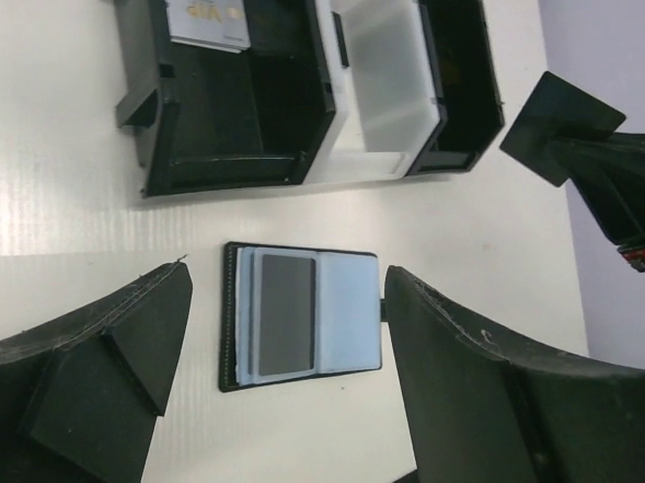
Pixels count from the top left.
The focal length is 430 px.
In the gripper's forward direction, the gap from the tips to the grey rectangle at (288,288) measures 3.3 in.
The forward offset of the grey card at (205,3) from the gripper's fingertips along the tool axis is 9.7 in.
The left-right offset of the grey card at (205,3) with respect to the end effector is 2.7 in to the left.
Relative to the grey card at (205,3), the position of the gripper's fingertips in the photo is lower.
